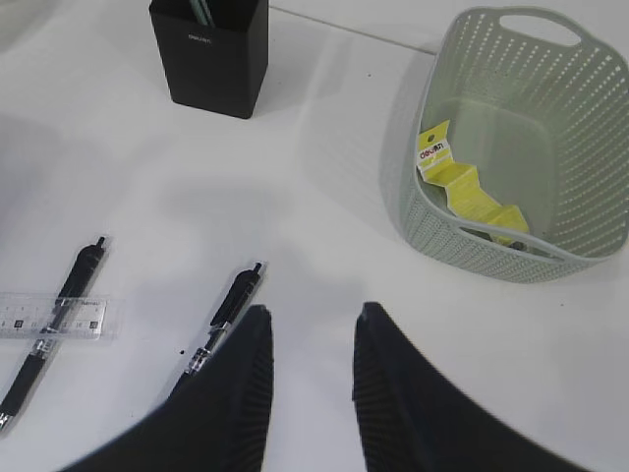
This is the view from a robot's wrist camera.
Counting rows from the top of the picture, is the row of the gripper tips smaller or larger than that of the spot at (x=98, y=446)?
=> smaller
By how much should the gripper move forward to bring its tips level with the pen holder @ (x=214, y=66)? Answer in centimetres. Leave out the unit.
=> 30.3
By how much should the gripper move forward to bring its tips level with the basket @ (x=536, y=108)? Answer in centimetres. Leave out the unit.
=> 35.2
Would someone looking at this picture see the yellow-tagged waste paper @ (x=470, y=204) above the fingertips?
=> yes
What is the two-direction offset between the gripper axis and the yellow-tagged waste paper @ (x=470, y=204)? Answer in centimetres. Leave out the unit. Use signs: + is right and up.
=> 14.1, -8.8
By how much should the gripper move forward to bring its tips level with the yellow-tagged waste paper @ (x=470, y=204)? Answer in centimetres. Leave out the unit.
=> 27.8
